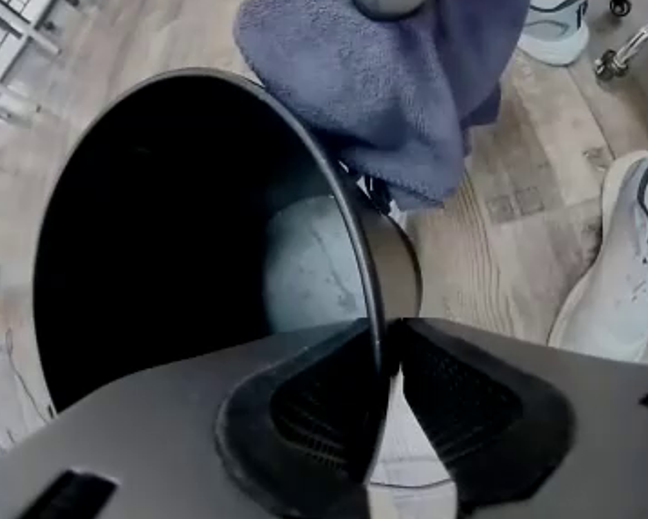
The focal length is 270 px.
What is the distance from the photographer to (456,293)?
286 millimetres

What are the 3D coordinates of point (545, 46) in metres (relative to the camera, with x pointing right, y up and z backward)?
(0.282, 0.267, -0.207)

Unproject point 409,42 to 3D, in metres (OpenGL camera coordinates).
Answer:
(0.025, 0.069, -0.066)

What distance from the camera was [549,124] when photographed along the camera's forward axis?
237mm

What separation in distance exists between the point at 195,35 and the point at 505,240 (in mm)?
711

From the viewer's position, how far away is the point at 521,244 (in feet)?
0.84

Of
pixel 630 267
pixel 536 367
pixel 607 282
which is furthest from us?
pixel 607 282

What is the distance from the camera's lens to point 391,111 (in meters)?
0.08

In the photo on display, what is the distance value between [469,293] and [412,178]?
0.776ft

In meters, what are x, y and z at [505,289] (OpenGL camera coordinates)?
(0.196, -0.043, -0.266)

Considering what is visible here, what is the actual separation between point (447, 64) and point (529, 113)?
11.39 inches

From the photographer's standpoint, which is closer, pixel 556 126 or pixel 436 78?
pixel 436 78

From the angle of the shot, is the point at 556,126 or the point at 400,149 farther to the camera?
the point at 556,126

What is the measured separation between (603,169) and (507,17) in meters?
0.31

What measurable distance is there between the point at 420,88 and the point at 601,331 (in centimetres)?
28.1

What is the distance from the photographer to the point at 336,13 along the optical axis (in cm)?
6.1

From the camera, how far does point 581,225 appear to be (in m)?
0.23

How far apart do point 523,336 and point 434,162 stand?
27.5 centimetres

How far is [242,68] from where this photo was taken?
40.6 cm

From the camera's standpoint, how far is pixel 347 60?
0.07 m

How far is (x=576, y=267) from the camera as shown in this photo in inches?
9.23

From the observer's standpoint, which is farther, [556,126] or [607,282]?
[556,126]

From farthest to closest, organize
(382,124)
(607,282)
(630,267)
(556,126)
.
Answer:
(556,126)
(607,282)
(630,267)
(382,124)
